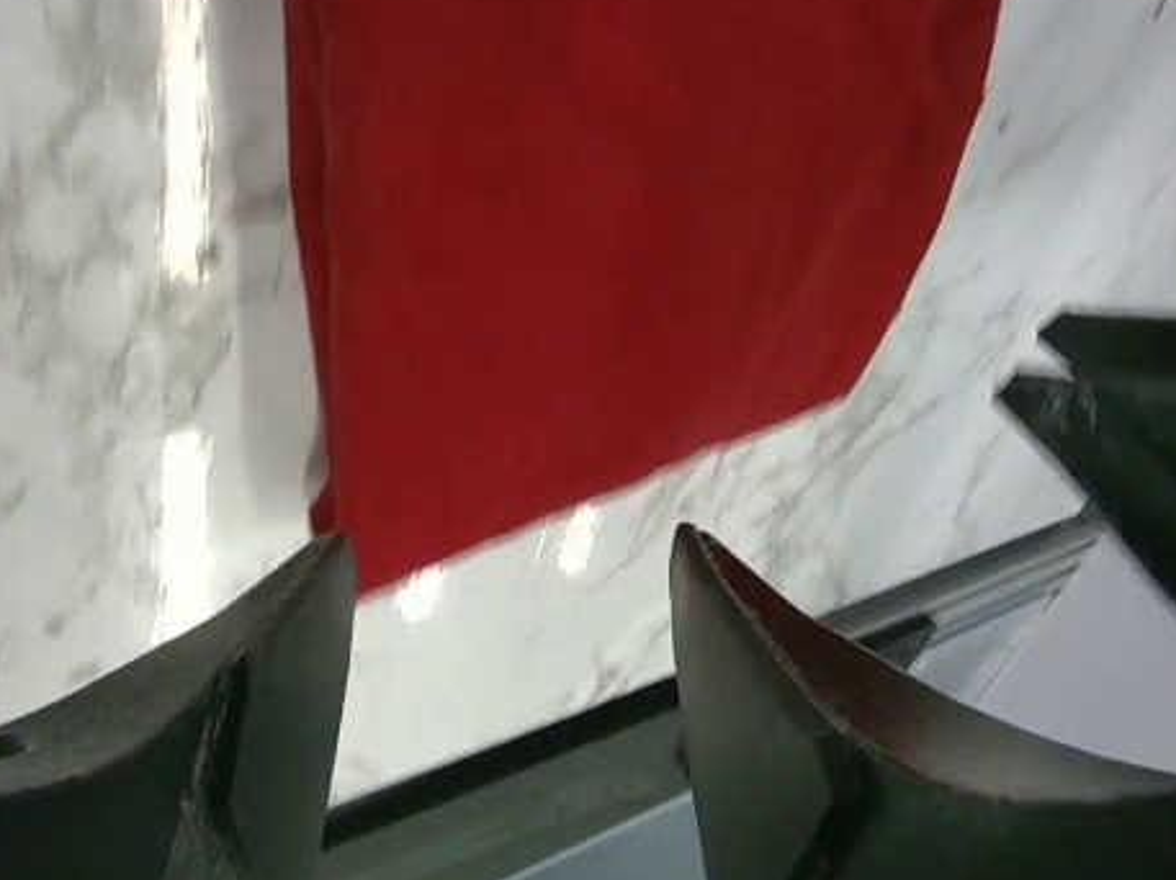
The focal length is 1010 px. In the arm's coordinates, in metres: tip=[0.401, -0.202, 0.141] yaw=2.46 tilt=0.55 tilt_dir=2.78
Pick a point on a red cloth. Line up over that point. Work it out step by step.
Red cloth: at (639, 81)
Where the gripper would land: (227, 180)
Gap right in the image ≈ 0.097 m
Gap up in the image ≈ 0.013 m
Image right, in the arm's axes = (cos(yaw), sin(yaw)) = (cos(2.46), sin(2.46)) = (-0.777, 0.630)
Image up, in the arm's axes = (-sin(yaw), cos(yaw)) = (-0.630, -0.777)
Move = gap right × image right + gap up × image up = 0.097 × (-0.777, 0.630) + 0.013 × (-0.630, -0.777) = (-0.084, 0.051) m
Goal = tip + move = (0.401, -0.202) + (-0.084, 0.051) = (0.317, -0.151) m
Length of the move = √((-0.084)² + 0.051²) = 0.098 m
Lined up before the move (within 0.02 m)? 0.098 ≥ 0.02, so no
